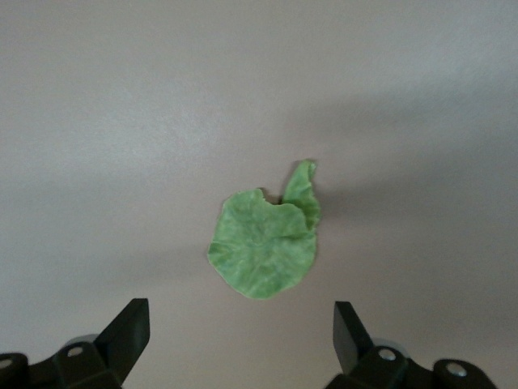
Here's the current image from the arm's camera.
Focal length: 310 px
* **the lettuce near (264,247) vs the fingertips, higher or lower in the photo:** higher
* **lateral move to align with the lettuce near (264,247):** 0.5in right
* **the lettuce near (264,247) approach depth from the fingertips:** 6.1in
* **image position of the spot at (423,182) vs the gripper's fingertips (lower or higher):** higher
